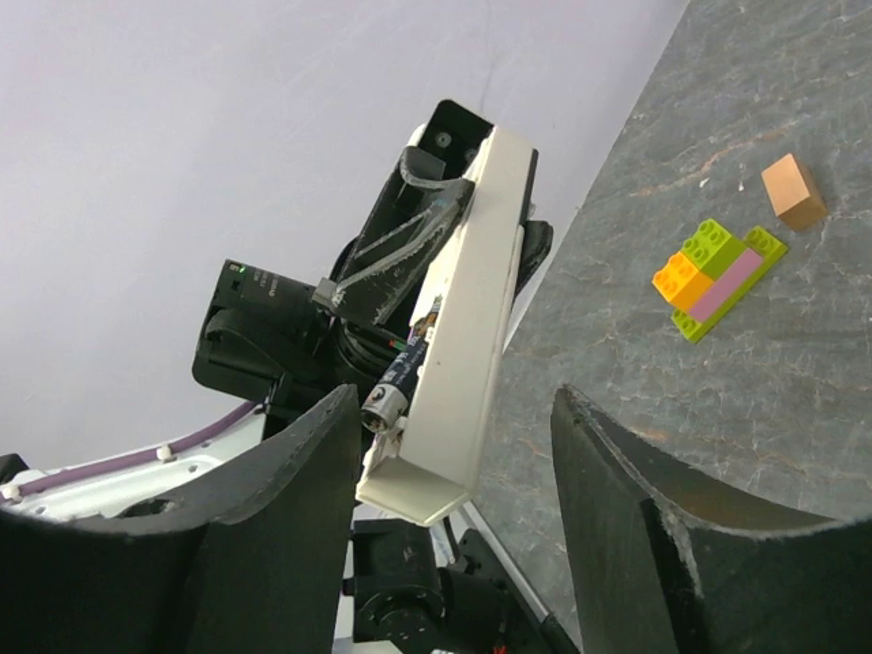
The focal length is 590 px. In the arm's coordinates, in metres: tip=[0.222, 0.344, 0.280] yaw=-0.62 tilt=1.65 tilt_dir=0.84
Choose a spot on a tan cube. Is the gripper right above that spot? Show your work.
Tan cube: pixel (793, 191)
Spot straight below the gripper: (456, 395)
Error right in the image ≈ 0.060 m
Error up in the image ≈ 0.264 m
Image right, in the arm's axes = (cos(yaw), sin(yaw)) = (cos(-0.62), sin(-0.62)) = (0.814, -0.581)
Image up, in the arm's axes = (-sin(yaw), cos(yaw)) = (0.581, 0.814)
Move = error right · image right + error up · image up = 0.060 · (0.814, -0.581) + 0.264 · (0.581, 0.814) = (0.202, 0.180) m
Goal = tip + move = (0.222, 0.344) + (0.202, 0.180) = (0.424, 0.524) m
Distance to move = √(0.202² + 0.180²) = 0.271 m
Lined up (within 0.02 m)? 0.271 ≥ 0.02, so no
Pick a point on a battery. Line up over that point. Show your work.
Battery: pixel (397, 376)
Spot straight below the gripper: (456, 395)
Error right in the image ≈ -0.013 m
Error up in the image ≈ 0.011 m
Image right, in the arm's axes = (cos(yaw), sin(yaw)) = (cos(-0.62), sin(-0.62)) = (0.814, -0.581)
Image up, in the arm's axes = (-sin(yaw), cos(yaw)) = (0.581, 0.814)
Move = error right · image right + error up · image up = -0.013 · (0.814, -0.581) + 0.011 · (0.581, 0.814) = (-0.004, 0.017) m
Goal = tip + move = (0.222, 0.344) + (-0.004, 0.017) = (0.218, 0.361) m
Distance to move = √((-0.004)² + 0.017²) = 0.017 m
Lined up before moving (within 0.02 m)? 0.017 < 0.02, so yes
